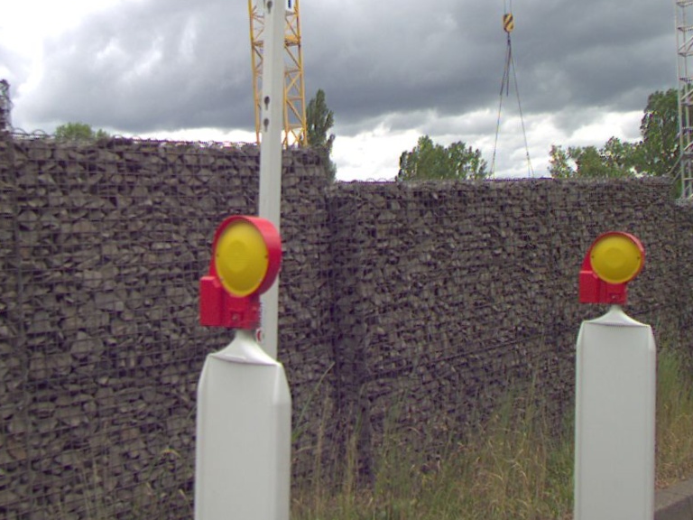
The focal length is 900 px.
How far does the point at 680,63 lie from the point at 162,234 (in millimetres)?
17084

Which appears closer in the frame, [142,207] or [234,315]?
[142,207]

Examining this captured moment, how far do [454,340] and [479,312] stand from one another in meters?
0.32

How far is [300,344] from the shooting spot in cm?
480

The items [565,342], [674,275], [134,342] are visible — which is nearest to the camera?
[134,342]

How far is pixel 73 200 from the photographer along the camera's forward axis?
3769mm

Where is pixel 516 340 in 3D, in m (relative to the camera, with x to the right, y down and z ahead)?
(1.06, 0.49, 5.90)

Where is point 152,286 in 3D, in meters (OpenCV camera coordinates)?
(-0.90, 0.12, 4.09)

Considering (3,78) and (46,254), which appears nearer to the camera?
(3,78)

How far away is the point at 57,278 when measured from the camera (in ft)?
12.1

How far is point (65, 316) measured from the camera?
12.2 feet

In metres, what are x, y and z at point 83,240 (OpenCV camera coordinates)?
(-1.14, -0.08, 3.79)

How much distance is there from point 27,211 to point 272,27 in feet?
4.13

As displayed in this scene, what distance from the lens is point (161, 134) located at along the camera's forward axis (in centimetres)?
405

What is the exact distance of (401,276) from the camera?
200 inches

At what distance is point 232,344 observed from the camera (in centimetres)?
440

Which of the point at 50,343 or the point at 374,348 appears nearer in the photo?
the point at 50,343

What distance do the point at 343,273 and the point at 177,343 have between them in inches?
46.7

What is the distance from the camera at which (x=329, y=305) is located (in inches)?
196

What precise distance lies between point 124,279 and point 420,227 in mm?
1972

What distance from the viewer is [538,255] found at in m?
6.16

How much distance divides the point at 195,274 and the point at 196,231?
0.20 meters

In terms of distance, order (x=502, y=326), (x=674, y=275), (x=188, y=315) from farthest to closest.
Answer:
(x=674, y=275), (x=502, y=326), (x=188, y=315)
